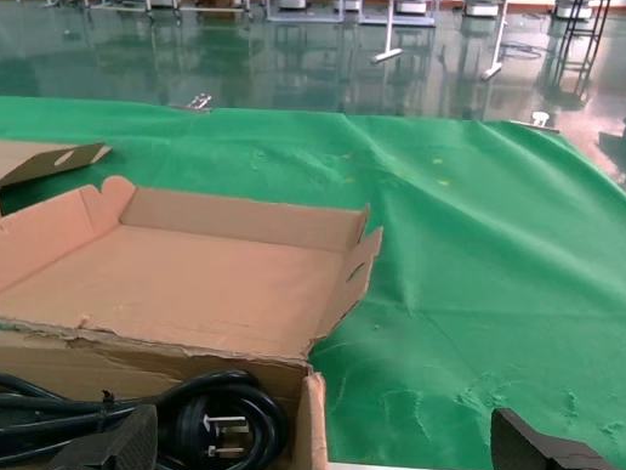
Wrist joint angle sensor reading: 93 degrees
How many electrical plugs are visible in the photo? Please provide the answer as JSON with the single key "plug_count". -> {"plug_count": 1}
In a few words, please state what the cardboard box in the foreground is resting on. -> A green covering
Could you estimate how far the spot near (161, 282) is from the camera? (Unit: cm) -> I'd estimate 35.8 centimeters.
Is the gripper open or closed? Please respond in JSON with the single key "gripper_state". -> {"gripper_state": "open"}
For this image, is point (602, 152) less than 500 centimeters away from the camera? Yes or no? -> yes
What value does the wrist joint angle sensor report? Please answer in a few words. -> 93 degrees
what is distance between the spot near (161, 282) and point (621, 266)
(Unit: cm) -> The distance is about 38.6 centimeters.
